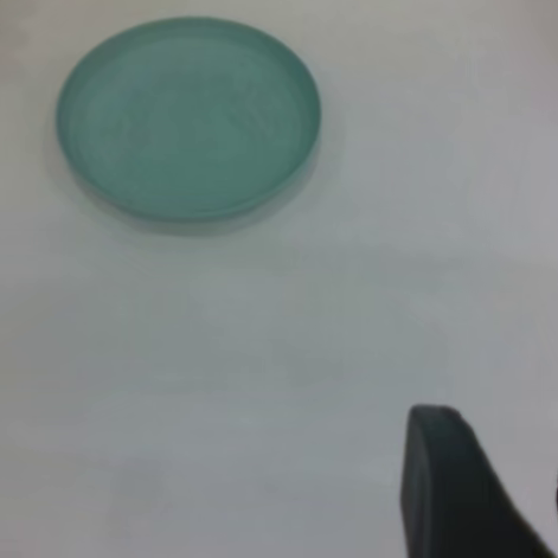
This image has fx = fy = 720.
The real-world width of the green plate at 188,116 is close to 20.4 cm.
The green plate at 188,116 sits 57.4 cm from the camera.
